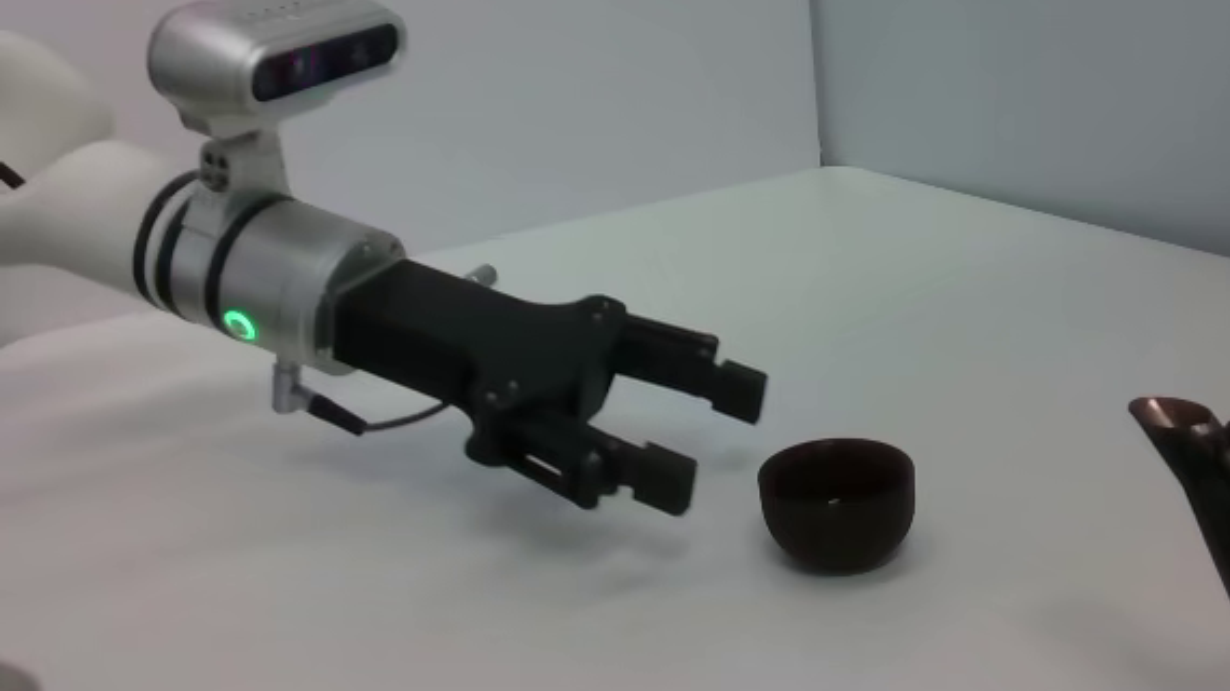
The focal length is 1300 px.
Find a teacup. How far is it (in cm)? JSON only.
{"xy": [838, 502], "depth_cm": 44.4}
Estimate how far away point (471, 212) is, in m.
0.880
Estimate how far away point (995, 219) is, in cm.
81.0
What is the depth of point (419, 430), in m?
0.570
